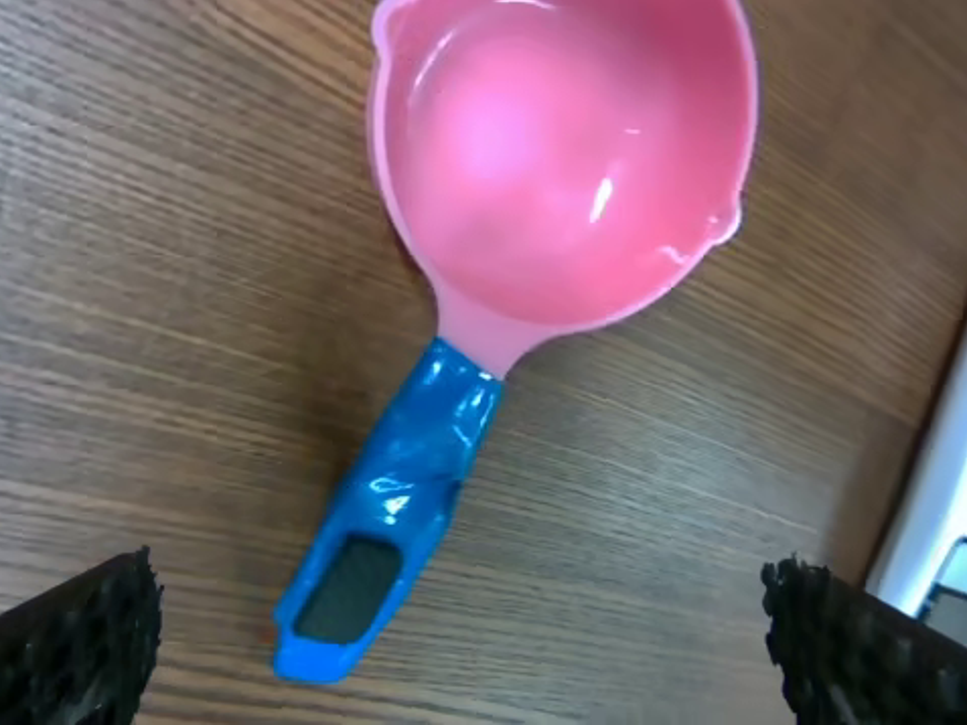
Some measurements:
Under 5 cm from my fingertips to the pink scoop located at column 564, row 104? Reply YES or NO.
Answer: NO.
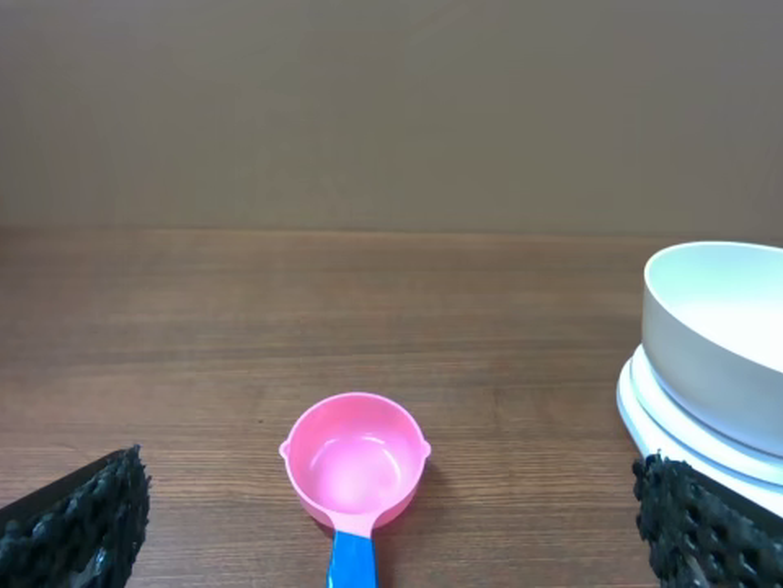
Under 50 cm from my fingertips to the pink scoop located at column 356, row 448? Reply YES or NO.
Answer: YES.
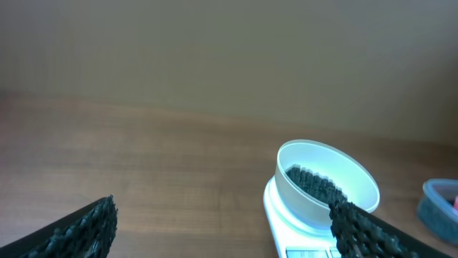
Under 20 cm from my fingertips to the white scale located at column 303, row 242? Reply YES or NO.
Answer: NO.
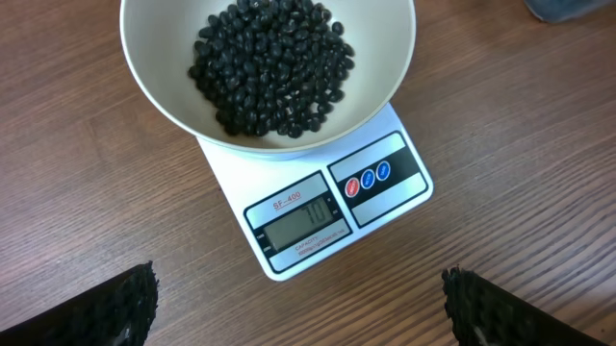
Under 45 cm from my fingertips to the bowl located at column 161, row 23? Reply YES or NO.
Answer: YES.
